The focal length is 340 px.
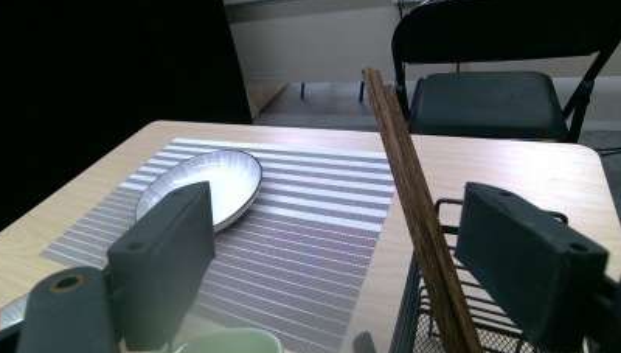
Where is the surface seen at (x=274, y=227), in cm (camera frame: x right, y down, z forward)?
(-4.5, 6.4, 41.8)

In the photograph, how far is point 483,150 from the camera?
45.6 cm

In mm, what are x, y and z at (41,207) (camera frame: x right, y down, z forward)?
(-466, 54, 570)

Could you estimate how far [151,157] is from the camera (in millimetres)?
625

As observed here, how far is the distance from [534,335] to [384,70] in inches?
64.72

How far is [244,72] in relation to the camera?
1940 millimetres

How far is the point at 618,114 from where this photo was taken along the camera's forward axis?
145.7cm

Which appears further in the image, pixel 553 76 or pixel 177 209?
pixel 553 76

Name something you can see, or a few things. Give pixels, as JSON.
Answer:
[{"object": "rack", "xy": [416, 307]}]

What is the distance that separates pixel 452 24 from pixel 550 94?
0.428 metres

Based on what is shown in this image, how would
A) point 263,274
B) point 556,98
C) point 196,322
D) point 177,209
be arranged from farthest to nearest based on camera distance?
point 556,98 → point 263,274 → point 196,322 → point 177,209

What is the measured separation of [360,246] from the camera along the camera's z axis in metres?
0.369

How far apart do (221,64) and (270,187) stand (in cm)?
119.8

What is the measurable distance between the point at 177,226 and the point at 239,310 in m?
0.292

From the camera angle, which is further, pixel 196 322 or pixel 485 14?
pixel 485 14

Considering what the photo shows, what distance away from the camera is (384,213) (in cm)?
40.1

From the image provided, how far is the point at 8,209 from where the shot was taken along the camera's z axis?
1.108 m

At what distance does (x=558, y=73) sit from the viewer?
4.380 ft
